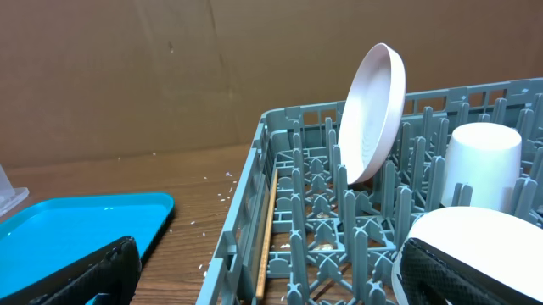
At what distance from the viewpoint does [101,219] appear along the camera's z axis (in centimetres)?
44.9

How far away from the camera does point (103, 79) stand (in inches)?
23.90

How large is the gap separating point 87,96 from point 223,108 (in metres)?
0.319

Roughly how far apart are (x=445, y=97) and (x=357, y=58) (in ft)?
0.576

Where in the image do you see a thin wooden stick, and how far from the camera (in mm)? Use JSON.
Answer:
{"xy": [268, 233], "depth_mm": 328}

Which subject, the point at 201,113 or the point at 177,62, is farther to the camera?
the point at 201,113

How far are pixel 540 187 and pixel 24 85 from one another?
951mm

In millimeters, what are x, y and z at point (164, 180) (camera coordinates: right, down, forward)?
(-208, 57, 546)

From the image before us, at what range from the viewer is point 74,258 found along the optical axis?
14.71 inches

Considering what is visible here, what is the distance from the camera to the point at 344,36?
529mm

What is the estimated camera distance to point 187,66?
0.579 m

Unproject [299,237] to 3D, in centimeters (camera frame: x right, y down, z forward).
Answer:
(2.4, 7.0, 22.3)

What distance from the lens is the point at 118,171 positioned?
622 millimetres

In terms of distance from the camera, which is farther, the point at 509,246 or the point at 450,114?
the point at 450,114

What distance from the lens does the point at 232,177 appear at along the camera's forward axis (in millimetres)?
512

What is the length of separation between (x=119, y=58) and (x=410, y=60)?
60.0 centimetres

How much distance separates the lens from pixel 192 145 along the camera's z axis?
2.179 feet

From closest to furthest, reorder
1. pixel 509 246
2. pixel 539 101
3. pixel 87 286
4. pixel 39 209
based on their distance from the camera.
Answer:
pixel 87 286, pixel 509 246, pixel 539 101, pixel 39 209
